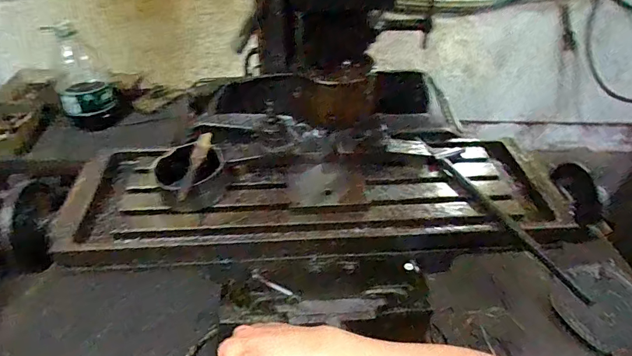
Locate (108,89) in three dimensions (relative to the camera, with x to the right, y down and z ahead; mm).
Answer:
(-762, -327, 1490)

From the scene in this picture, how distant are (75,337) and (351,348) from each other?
57.50 inches

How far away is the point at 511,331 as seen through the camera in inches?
53.59

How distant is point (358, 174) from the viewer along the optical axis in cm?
69.2

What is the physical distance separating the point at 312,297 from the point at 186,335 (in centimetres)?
87.2

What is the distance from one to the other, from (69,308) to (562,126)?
8.050 feet

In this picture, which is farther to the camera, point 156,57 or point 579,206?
point 156,57

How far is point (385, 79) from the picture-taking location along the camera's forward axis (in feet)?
3.076

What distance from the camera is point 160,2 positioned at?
1630 mm

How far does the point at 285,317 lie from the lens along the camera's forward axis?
2.346 feet

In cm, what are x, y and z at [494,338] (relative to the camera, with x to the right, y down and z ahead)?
(61.0, 55.1, 139.0)

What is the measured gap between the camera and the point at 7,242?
143.6 cm

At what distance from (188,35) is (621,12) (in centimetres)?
167.0

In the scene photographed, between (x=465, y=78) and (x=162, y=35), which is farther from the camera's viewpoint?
(x=465, y=78)

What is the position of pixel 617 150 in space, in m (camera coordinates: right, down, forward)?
(1.561, -0.141, 2.103)

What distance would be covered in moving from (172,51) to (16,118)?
0.637 m

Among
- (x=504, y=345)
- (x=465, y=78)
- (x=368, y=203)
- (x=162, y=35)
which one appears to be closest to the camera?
(x=368, y=203)

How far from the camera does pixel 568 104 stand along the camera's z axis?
1.983m

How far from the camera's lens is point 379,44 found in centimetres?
174.8

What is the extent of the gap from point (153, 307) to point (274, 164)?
3.188ft

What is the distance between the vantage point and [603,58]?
1.611m

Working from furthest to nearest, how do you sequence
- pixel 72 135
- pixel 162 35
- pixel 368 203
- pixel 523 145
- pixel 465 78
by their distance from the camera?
pixel 523 145 → pixel 465 78 → pixel 162 35 → pixel 72 135 → pixel 368 203

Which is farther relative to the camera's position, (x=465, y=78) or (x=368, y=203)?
(x=465, y=78)
